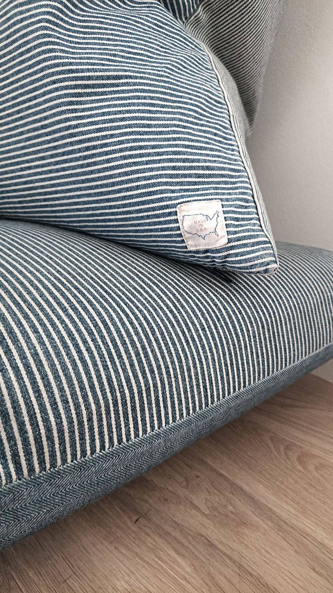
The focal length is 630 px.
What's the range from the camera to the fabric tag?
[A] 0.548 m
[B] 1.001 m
[A] 0.548 m
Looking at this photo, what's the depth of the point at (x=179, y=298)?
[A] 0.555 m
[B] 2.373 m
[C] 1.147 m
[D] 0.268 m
[A] 0.555 m
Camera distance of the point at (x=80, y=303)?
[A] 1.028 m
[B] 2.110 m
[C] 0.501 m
[C] 0.501 m
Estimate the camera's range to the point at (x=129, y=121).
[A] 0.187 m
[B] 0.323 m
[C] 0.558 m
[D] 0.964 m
[C] 0.558 m
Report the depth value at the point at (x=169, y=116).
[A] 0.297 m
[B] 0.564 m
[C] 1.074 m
[B] 0.564 m
